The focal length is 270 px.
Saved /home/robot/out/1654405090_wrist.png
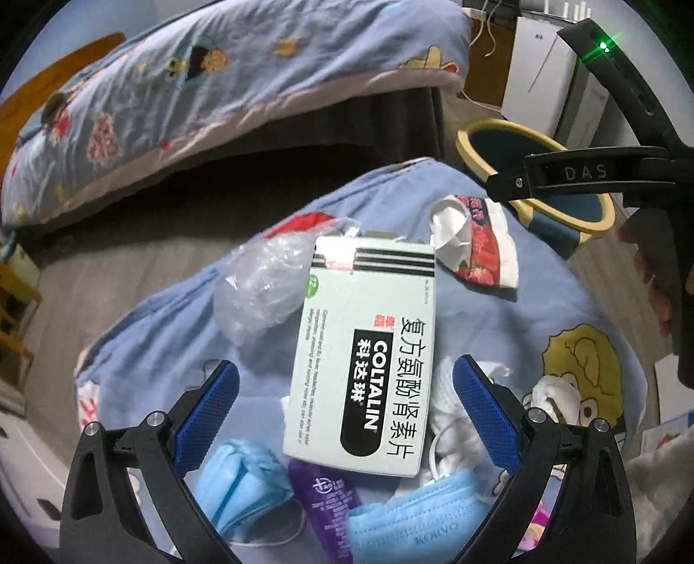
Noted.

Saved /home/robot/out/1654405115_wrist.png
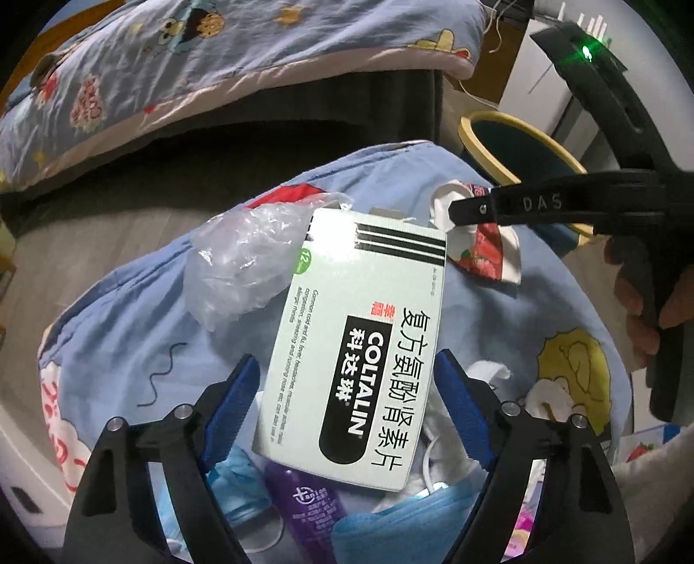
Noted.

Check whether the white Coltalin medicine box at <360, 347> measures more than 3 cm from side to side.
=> Yes
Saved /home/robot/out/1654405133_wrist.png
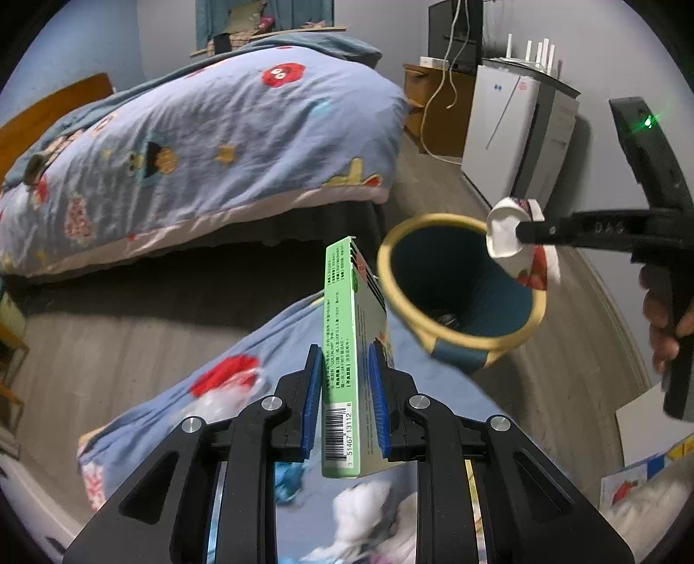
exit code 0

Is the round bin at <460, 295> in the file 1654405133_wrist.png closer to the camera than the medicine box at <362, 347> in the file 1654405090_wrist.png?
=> No
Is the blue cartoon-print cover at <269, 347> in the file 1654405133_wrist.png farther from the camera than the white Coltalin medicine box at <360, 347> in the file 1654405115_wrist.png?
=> Yes
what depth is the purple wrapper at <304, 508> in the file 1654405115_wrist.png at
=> Approx. 9.5 cm
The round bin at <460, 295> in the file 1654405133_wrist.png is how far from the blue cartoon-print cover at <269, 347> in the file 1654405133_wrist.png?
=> Approx. 39.5 cm
